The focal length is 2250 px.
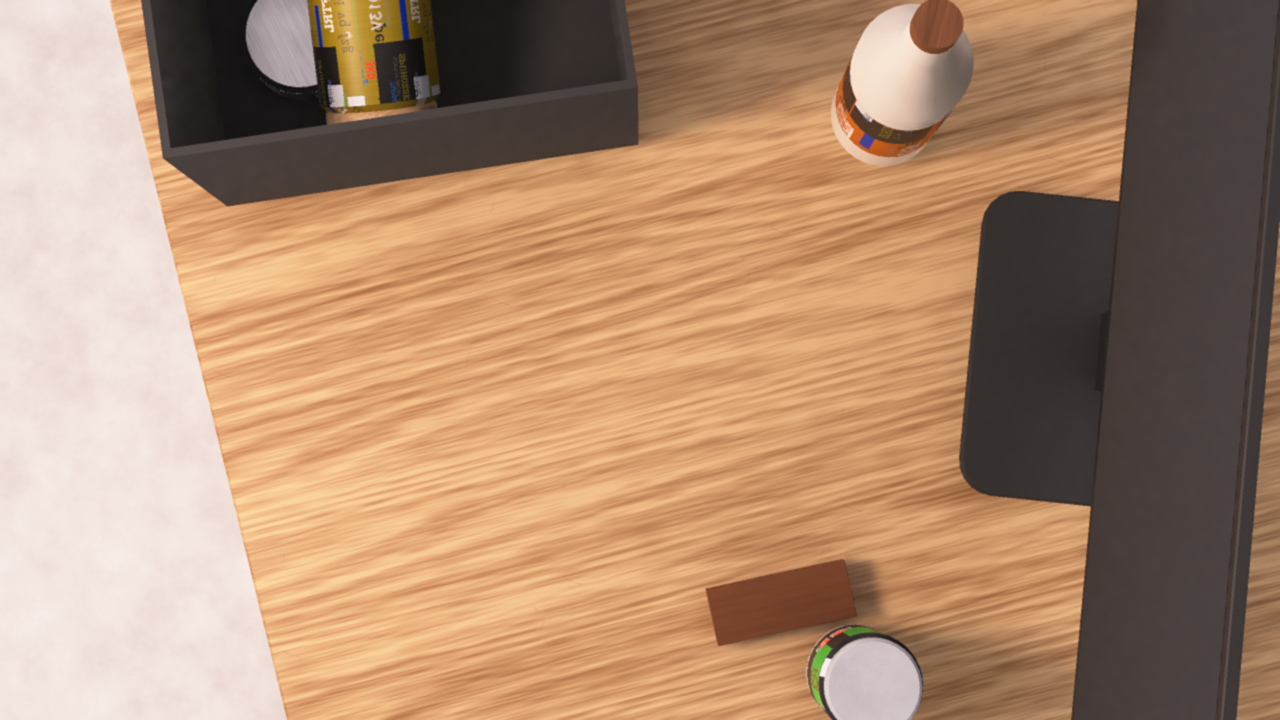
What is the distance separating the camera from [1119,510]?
1.430 metres

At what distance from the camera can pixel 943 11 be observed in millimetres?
1327

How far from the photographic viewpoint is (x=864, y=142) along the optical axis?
1558mm

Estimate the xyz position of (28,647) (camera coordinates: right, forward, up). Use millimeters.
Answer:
(-653, 2402, -307)

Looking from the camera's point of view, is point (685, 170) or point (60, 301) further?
point (60, 301)

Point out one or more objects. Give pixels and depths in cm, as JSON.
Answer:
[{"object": "monitor", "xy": [1145, 361], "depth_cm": 140.0}, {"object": "bottle", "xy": [902, 82], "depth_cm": 140.6}]

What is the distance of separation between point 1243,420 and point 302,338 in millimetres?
721

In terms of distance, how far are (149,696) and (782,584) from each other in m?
1.048

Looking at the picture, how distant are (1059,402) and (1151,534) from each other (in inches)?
10.98

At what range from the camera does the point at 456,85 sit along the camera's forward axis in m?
1.626

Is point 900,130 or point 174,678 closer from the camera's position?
point 900,130

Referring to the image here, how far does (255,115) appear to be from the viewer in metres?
1.624

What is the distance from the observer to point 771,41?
1.631 m

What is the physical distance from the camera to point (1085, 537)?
1.606 meters

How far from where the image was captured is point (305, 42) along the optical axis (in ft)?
5.225

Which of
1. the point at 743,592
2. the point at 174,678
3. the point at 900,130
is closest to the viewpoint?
the point at 900,130

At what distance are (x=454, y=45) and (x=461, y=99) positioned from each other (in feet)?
0.131

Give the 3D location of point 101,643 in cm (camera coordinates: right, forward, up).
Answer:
(-57.5, 240.2, -30.3)
